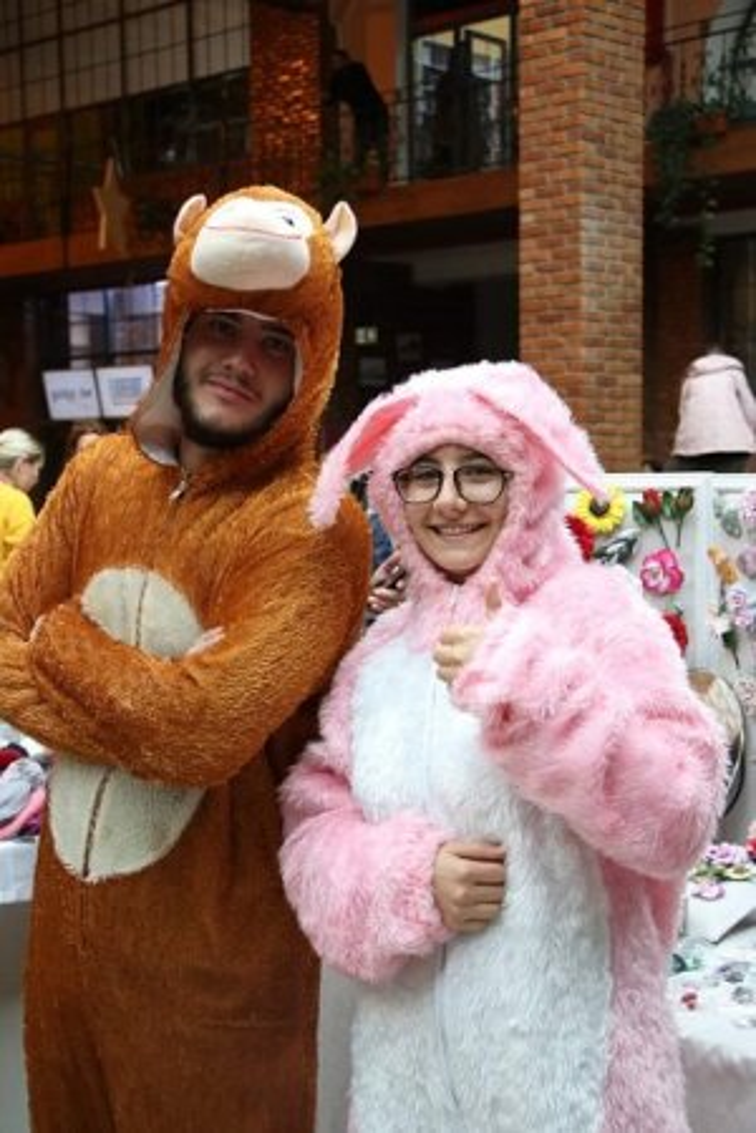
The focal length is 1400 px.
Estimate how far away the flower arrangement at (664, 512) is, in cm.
278.1
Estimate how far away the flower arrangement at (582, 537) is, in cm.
271.1
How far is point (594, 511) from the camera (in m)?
2.771
